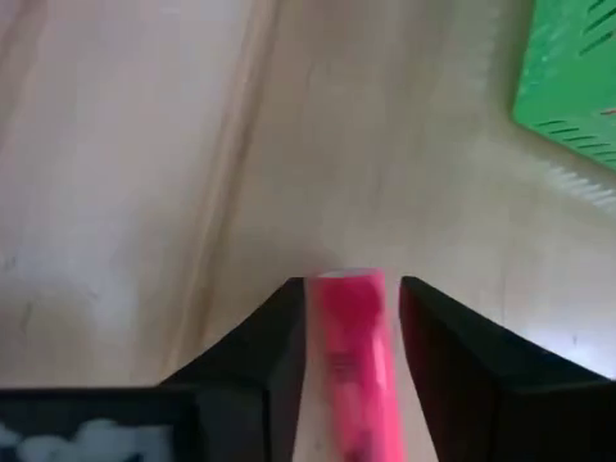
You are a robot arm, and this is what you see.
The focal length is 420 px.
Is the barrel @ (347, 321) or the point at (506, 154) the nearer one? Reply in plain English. That's the barrel @ (347, 321).
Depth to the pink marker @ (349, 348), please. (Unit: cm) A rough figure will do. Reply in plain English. The pink marker @ (349, 348) sits about 11 cm away.
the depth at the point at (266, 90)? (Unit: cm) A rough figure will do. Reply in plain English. Looks like 12 cm.
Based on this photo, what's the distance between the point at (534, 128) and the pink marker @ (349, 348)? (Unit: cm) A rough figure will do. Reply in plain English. roughly 10 cm
